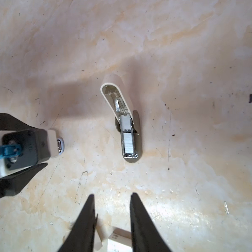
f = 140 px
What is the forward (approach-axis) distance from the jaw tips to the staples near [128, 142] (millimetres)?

94 millimeters

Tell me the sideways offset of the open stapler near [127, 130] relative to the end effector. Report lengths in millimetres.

right by 24 millimeters

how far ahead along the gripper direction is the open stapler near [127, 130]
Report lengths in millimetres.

100 millimeters

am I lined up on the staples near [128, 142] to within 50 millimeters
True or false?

true

